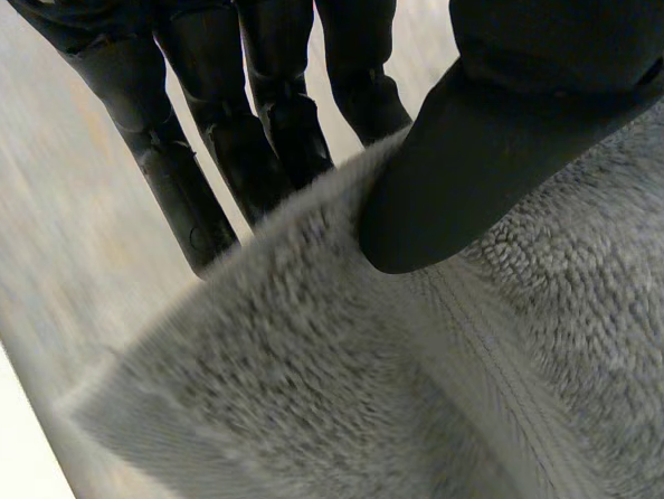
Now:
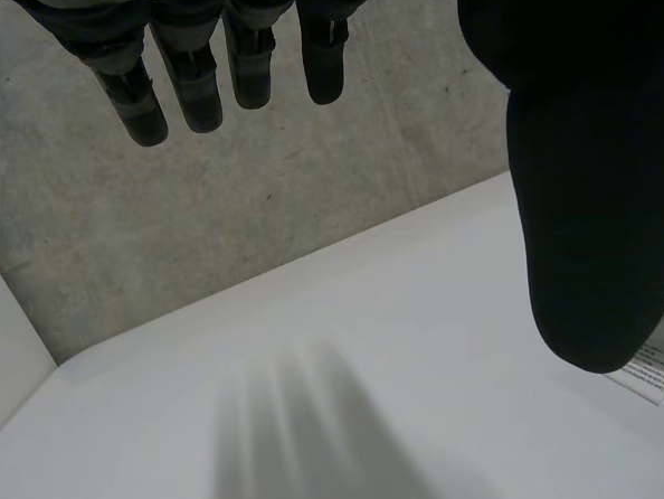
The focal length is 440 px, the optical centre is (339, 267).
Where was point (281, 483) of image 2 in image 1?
out of view
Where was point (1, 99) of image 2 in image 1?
[90, 330]
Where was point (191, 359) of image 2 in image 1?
out of view
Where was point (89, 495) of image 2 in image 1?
out of view
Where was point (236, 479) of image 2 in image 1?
out of view
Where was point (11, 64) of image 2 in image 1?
[101, 299]
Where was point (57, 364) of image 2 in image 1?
out of view
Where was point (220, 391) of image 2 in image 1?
out of view
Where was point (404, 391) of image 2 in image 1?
out of view
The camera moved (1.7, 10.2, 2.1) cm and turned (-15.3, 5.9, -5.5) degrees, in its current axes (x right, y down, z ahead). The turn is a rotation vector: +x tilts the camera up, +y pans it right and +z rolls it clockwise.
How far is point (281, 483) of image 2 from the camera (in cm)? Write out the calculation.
Same point in image 1: out of view, so can't triangulate
Depth ~ 24.7 cm
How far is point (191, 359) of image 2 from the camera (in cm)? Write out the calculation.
Same point in image 1: out of view, so can't triangulate
Depth ~ 44.3 cm
